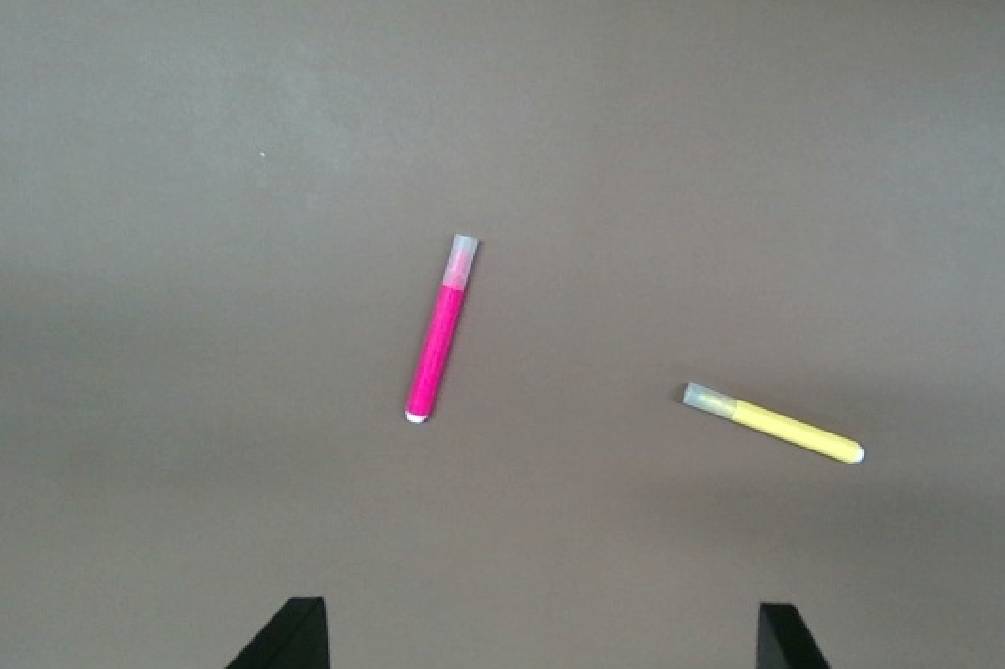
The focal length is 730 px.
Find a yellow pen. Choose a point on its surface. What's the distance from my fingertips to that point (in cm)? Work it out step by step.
Where the fingertips would meet: at (550, 619), depth ≈ 16.4 cm
Yellow pen: at (843, 449), depth ≈ 50.7 cm
Ahead = object depth - fingertip depth = 50.7 - 16.4 = 34.3 cm
Right of the fingertips ≈ 18.1 cm
Down from the fingertips ≈ 0.7 cm
Straight-line distance = √(ahead² + right² + down²) = √(34.3² + 18.1² + 0.7²) = 38.8 cm
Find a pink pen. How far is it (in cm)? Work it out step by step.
Location: (445, 317)
Opposite edges: (414, 423), (468, 238)
Apparent size = √((468 - 414)² + (423 - 238)²) = 193 px
Real size ≈ 13.2 cm
Depth = focal length × real size / apparent size = 730 × 13.2 / 193 = 49.9 cm
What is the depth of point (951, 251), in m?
0.496
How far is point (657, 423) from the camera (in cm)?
51.4
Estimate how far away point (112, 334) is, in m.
0.502
